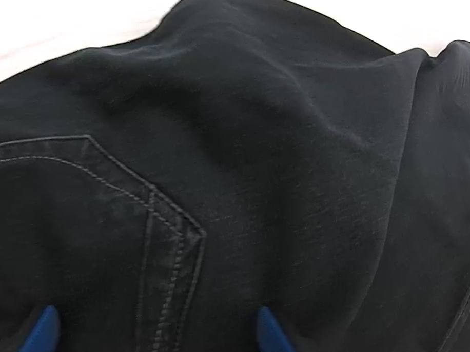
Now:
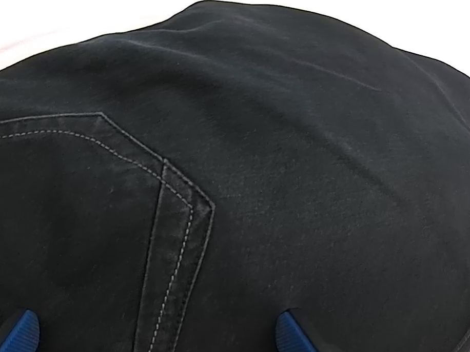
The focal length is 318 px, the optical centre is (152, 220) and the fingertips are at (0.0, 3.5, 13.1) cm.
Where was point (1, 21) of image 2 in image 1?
out of view
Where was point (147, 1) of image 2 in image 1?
[133, 4]
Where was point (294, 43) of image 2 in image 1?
[282, 42]
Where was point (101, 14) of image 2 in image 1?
[90, 22]
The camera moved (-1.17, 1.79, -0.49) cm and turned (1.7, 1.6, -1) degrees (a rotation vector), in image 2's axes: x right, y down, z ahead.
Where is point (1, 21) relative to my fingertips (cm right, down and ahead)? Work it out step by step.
Same point in image 1: out of view, so can't triangulate
Depth by eye ~ 21.0 cm
Right of the camera ~ -13.0 cm
Down from the camera ~ -17.0 cm
From the fingertips = (right, down, depth) - fingertips = (-13.0, -17.0, 21.0) - (0.0, 3.5, 13.1) = (-13.0, -20.5, 7.9) cm
Between the fingers? no
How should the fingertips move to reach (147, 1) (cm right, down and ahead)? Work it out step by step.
Same point in image 1: (133, 4)
Lens distortion: too large to triangulate
Depth by eye ~ 21.8 cm
Right of the camera ~ -0.5 cm
Down from the camera ~ -18.1 cm
From the fingertips = (right, down, depth) - fingertips = (-0.5, -18.1, 21.8) - (0.0, 3.5, 13.1) = (-0.5, -21.6, 8.7) cm
Between the fingers? no
